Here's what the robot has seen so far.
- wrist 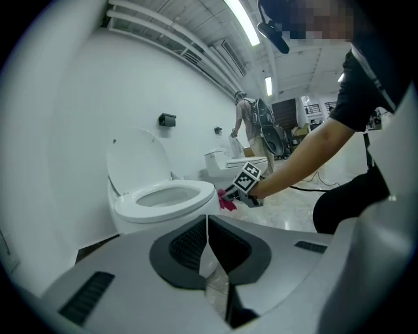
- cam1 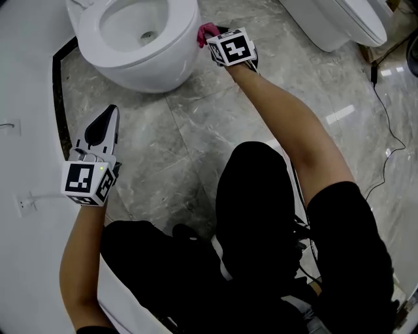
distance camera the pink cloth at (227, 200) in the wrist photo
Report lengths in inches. 15.9 inches
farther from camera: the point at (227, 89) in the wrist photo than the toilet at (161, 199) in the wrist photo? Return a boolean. true
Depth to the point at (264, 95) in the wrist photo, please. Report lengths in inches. 120.8 inches
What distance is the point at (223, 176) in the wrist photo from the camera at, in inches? 44.9 inches
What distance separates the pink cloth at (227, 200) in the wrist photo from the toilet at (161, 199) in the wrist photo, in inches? 13.3 inches
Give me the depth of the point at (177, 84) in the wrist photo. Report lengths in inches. 46.8 inches
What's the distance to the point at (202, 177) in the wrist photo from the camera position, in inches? 54.8 inches
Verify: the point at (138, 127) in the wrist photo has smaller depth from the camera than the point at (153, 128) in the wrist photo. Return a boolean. true
